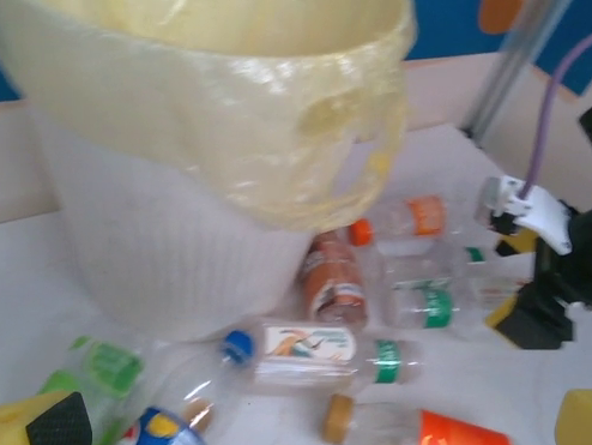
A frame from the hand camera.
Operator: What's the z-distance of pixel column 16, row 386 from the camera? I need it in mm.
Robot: 383 millimeters
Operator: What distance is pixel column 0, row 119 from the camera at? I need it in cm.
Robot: 43.0 centimeters
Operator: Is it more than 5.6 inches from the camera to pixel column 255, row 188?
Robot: yes
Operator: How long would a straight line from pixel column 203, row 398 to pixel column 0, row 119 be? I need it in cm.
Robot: 30.6 centimeters
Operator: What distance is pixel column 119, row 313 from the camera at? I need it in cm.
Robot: 42.5 centimeters
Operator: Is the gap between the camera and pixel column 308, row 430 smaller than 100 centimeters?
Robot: yes
